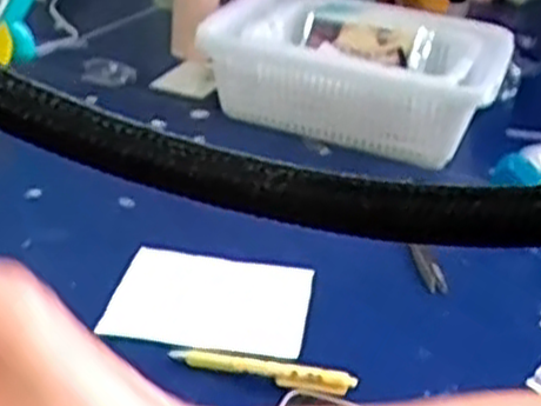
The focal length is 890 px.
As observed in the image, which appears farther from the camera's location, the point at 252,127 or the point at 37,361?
the point at 252,127

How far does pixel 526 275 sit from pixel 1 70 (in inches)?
25.78

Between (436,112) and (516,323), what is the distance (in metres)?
0.327

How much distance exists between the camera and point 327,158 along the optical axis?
40.96 inches

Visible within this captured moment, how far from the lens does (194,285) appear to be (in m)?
0.782

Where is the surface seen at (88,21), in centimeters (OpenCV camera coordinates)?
(-37.2, -37.1, 185.3)

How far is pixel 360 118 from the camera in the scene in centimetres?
101.9

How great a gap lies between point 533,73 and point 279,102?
0.537 meters

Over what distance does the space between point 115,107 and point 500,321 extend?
0.546 meters

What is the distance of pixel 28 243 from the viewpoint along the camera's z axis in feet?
2.667

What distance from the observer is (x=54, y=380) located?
0.808ft

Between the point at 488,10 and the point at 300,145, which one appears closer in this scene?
the point at 300,145

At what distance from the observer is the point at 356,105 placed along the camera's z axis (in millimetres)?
1015

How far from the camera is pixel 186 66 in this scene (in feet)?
4.257

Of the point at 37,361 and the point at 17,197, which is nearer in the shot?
the point at 37,361

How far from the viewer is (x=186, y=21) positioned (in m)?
1.354

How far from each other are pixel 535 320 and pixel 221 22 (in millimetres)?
556

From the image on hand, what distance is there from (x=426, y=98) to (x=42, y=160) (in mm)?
434

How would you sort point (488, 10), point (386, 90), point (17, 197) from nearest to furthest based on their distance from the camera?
point (17, 197) < point (386, 90) < point (488, 10)

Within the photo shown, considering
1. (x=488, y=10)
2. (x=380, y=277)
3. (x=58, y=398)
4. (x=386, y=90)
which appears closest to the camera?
(x=58, y=398)

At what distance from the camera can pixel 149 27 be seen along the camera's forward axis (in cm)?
158.2

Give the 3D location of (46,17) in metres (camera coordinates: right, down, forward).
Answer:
(-0.359, -0.299, 1.456)

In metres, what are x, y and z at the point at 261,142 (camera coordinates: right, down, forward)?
(-0.010, -0.071, 1.058)
